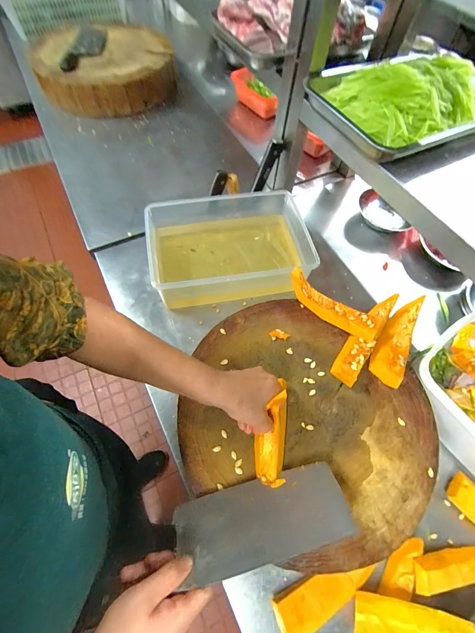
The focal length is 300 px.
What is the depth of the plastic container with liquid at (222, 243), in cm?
66.8
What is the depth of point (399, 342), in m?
0.48
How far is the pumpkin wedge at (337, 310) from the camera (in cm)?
52.0
